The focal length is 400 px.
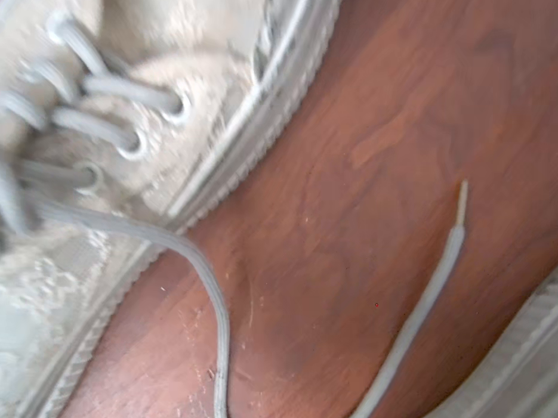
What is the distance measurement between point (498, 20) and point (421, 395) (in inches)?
5.38

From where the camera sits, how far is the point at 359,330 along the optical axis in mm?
160

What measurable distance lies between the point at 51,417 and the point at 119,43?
11.3 cm

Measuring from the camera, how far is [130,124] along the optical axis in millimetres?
111

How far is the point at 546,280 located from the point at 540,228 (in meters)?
0.019

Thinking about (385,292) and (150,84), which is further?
(385,292)

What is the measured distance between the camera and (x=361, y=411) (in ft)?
0.520

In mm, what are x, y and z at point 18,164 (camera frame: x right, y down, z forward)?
(-63, -10, 90)

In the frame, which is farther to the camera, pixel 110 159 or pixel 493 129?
pixel 493 129

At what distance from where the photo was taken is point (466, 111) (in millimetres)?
169

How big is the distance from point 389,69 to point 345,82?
17mm

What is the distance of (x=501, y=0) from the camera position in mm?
172

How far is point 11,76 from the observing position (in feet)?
0.348

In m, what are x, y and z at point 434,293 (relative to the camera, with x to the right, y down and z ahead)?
(0.059, 0.031, 0.163)

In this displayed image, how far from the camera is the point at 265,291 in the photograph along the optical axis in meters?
0.158

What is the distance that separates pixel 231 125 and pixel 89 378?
11.2cm

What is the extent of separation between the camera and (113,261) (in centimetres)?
10.8

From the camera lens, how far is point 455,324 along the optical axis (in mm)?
164

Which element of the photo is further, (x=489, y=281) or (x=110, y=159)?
(x=489, y=281)

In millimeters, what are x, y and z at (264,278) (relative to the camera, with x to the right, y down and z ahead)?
(-7, 26, 158)
